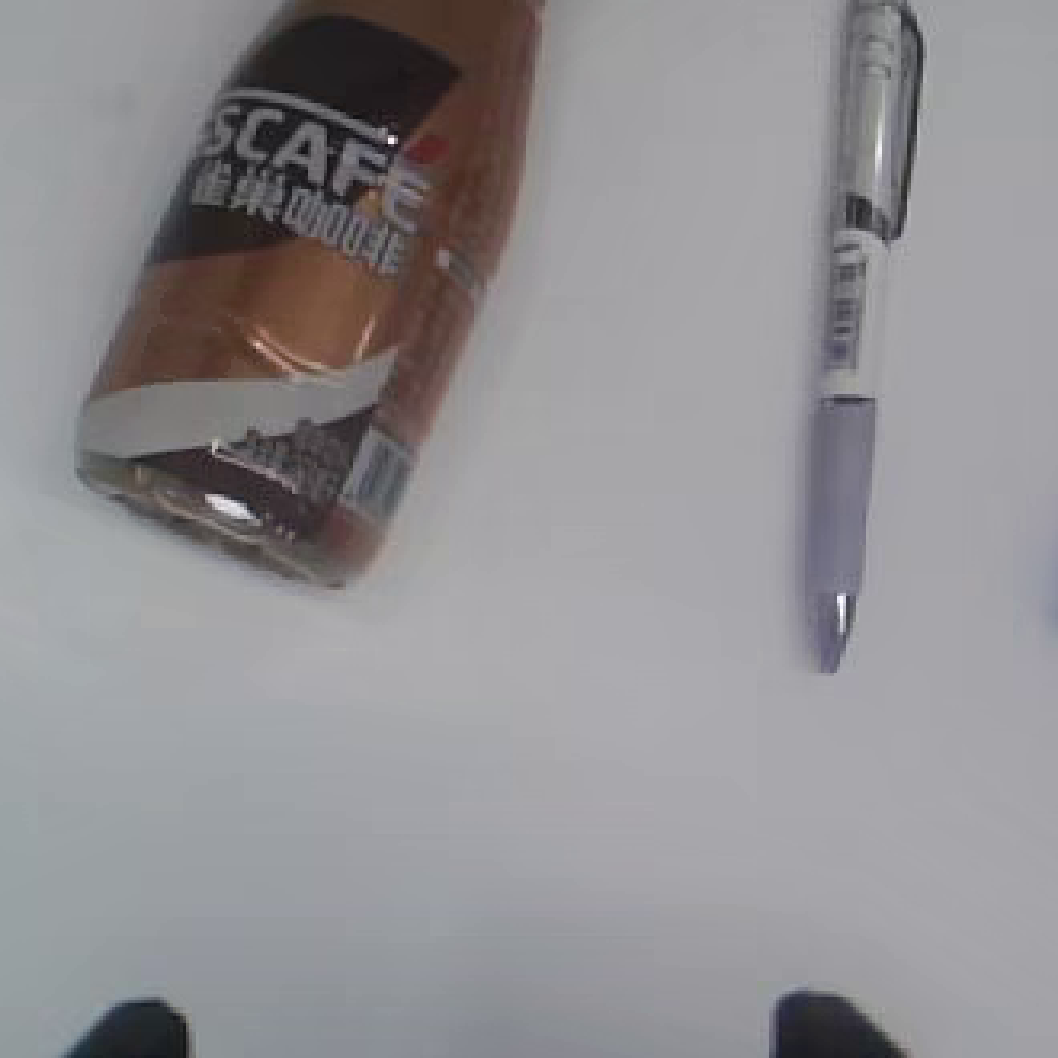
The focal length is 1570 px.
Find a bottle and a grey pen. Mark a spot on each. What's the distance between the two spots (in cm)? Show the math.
Bottle: pixel (274, 379), depth: about 25.7 cm
Grey pen: pixel (886, 52), depth: about 31.9 cm
Difference across the image: about 14.0 cm
Depth difference = 31.9 - 25.7 = 6.2 cm
Distance = sqrt(difference across the image^2 + depth difference^2) = sqrt(14.0^2 + 6.2^2) = 15.3 cm
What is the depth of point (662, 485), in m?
0.322
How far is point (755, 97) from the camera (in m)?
0.324
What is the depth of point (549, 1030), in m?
0.321
